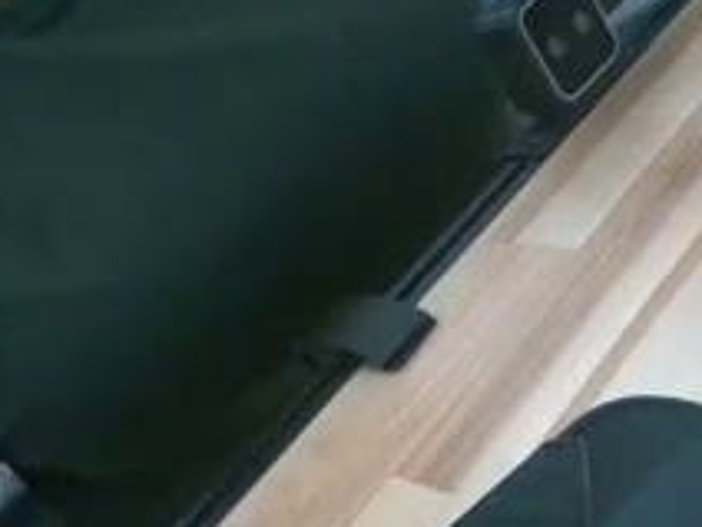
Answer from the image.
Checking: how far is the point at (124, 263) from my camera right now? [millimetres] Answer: It's roughly 418 millimetres from the lens.
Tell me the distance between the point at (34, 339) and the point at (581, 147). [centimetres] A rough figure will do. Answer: Approximately 21 centimetres.
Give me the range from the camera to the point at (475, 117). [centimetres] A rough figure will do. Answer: 46 centimetres, roughly.
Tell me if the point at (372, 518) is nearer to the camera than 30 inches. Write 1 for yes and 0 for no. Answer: 1
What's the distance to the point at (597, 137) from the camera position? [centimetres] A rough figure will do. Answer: It's 42 centimetres away.
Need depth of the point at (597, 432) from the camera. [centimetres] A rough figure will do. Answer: About 23 centimetres.
